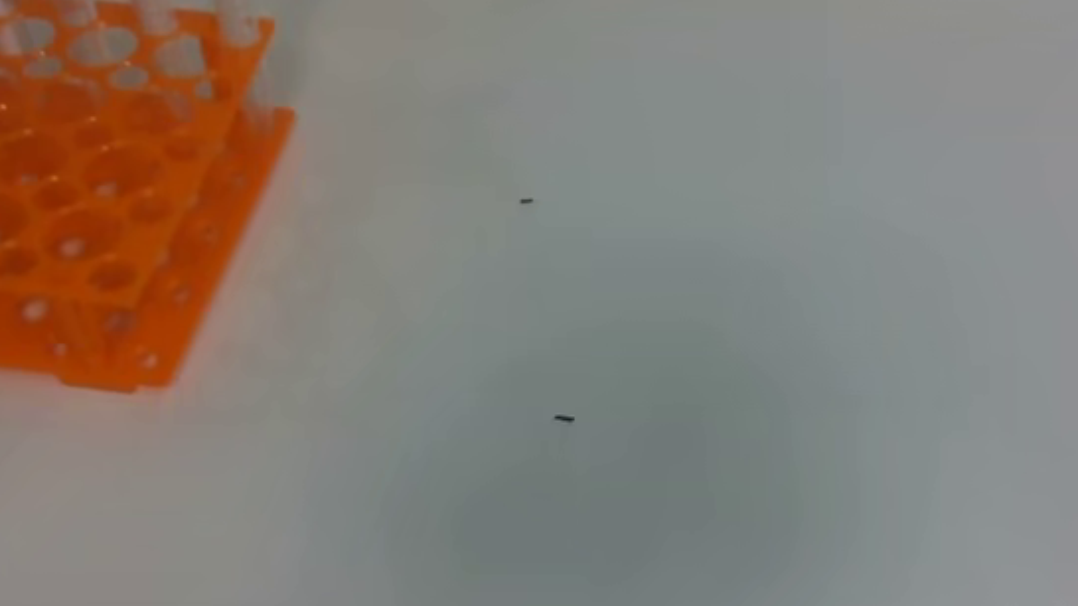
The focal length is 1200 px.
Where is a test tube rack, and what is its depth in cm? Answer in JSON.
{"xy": [119, 164], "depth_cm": 47.2}
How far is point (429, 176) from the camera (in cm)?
55.3
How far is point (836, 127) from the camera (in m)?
0.581
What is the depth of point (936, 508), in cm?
44.4
